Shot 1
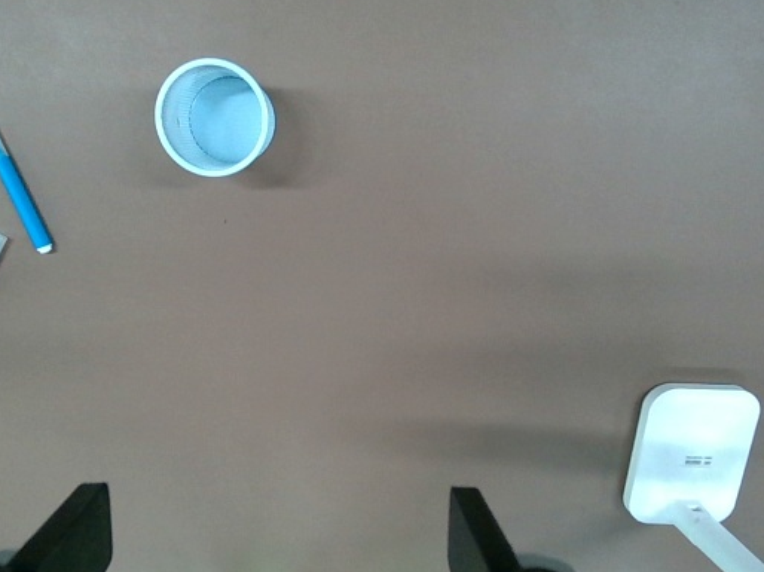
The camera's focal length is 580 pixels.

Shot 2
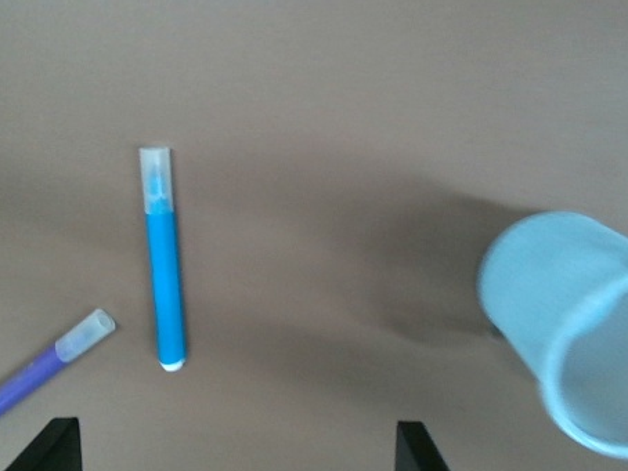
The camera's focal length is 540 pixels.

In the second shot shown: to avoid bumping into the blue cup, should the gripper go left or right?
Left.
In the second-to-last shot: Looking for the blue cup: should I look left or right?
Left.
